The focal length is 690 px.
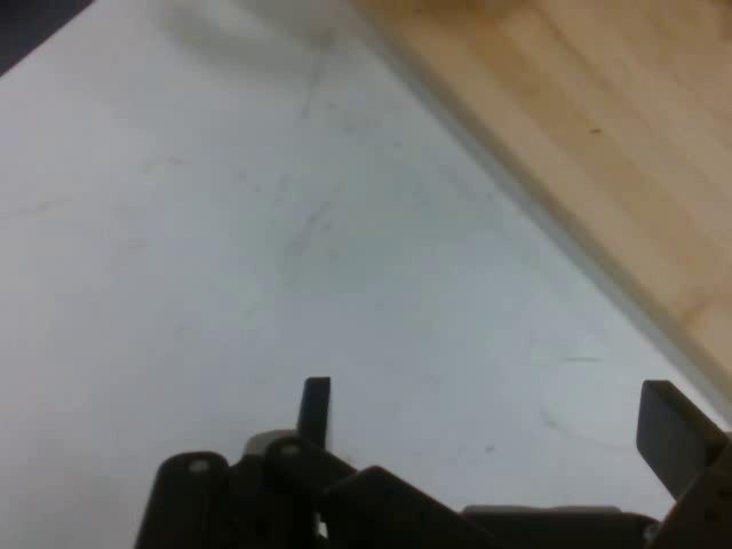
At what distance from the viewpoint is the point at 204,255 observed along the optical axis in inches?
14.29

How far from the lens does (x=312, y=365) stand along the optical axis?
356 millimetres

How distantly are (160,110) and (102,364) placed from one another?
0.138m

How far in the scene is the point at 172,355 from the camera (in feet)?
1.158

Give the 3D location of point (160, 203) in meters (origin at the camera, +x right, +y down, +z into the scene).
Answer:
(-0.109, -0.037, 0.366)

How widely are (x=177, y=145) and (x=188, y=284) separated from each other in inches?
2.99

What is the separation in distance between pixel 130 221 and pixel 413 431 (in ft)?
0.600

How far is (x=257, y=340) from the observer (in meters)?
0.357

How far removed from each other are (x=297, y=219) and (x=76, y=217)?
0.114 metres

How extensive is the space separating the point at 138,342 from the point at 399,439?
5.56 inches

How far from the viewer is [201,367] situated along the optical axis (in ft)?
1.157

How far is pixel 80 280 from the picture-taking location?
35.6cm

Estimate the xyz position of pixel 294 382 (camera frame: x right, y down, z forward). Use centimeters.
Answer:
(-3.7, 5.6, 35.4)

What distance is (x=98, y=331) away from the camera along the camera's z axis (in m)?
0.353

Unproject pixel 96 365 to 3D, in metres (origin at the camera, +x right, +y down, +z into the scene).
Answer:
(-0.135, 0.046, 0.350)

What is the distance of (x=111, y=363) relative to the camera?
350 mm

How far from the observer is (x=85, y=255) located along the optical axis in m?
0.359

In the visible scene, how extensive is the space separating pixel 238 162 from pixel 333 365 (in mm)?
120
